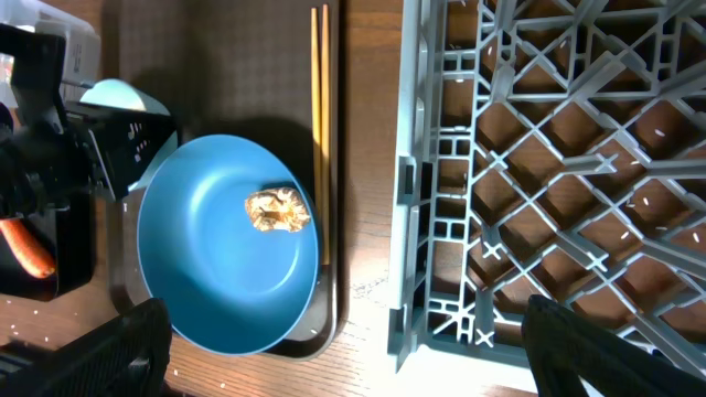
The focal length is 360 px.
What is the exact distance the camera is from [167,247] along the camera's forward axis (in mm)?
359

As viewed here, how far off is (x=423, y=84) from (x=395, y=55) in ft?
0.291

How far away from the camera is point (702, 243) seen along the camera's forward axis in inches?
9.74

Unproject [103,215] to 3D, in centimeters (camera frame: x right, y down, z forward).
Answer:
(-30.9, 2.4, 44.6)

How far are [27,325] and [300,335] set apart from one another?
1.492ft

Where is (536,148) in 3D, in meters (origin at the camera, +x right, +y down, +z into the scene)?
(0.146, -0.038, 0.279)

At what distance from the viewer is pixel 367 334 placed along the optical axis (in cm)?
33.6

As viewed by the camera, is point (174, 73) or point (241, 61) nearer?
point (241, 61)

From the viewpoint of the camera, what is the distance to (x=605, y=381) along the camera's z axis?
62 mm

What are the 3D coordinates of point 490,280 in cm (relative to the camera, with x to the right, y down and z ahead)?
(11.7, 7.0, 29.7)

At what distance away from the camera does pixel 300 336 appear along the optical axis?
357mm

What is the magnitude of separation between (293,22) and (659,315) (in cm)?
38.4

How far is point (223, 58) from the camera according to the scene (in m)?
0.372

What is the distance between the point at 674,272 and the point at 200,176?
1.313 feet

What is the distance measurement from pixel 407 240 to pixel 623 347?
0.165 metres

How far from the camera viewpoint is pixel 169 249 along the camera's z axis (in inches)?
14.19

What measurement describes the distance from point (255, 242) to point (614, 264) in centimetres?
31.1

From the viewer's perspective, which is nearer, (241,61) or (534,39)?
(534,39)

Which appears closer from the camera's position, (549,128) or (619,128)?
(619,128)

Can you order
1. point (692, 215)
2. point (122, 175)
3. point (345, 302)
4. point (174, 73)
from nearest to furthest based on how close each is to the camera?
point (692, 215), point (122, 175), point (345, 302), point (174, 73)

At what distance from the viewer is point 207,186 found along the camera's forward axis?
365 millimetres

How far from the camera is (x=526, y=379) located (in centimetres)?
8.4

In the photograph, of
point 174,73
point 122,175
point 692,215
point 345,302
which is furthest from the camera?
point 174,73
